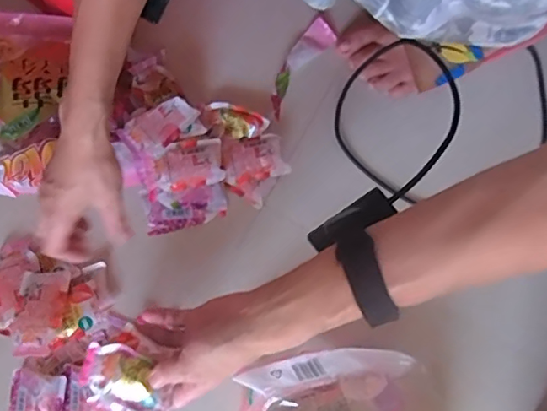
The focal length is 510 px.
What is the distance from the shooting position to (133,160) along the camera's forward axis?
1.673ft

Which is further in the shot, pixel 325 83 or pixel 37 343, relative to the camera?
pixel 325 83

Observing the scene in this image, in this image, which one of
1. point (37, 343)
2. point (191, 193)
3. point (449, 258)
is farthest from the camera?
point (191, 193)

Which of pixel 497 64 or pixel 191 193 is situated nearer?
pixel 191 193

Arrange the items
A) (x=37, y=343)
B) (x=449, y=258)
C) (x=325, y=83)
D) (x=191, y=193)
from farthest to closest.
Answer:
(x=325, y=83), (x=191, y=193), (x=37, y=343), (x=449, y=258)

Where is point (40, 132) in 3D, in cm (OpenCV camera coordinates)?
(-23.6, -7.4, 47.7)

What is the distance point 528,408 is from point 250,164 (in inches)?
14.44

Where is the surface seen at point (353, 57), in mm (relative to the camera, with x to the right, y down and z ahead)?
(86, -168, 589)

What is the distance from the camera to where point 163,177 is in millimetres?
512

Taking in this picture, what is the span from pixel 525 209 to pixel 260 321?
187 millimetres

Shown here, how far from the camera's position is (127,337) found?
438 mm

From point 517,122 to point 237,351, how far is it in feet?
1.437

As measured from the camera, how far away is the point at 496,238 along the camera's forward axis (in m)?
0.333

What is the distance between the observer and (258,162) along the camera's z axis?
1.785ft

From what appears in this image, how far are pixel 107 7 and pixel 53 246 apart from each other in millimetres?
207

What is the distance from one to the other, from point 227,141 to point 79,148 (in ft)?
0.682

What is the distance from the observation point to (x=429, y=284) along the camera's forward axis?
35.1cm

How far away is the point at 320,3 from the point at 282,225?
0.892ft

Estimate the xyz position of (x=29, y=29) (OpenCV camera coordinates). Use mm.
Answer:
(-267, -194, 511)

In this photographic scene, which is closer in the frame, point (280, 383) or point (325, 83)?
point (280, 383)

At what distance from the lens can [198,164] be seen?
519mm

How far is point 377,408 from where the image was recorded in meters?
0.491

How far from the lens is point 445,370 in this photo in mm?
546
